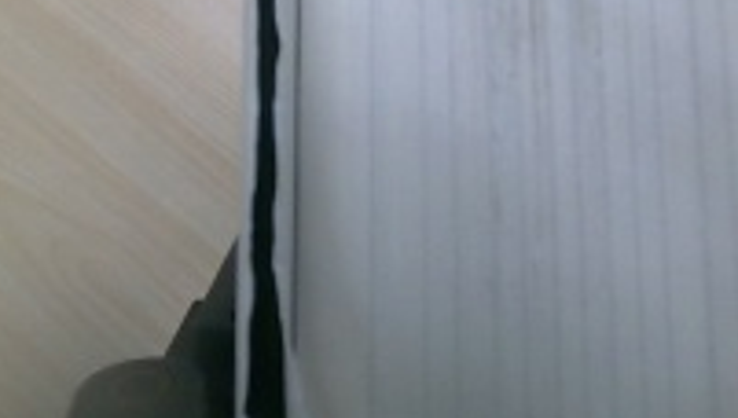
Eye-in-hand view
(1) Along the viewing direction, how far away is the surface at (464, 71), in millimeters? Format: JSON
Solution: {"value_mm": 64}
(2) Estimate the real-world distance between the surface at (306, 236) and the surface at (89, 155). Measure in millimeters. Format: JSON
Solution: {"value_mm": 261}
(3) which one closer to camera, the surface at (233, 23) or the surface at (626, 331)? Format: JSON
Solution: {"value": "surface at (626, 331)"}
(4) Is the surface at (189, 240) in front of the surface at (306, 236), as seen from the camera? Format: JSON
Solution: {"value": false}
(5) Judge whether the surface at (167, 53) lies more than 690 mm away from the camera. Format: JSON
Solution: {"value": false}
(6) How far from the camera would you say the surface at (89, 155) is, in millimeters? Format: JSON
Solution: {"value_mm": 304}
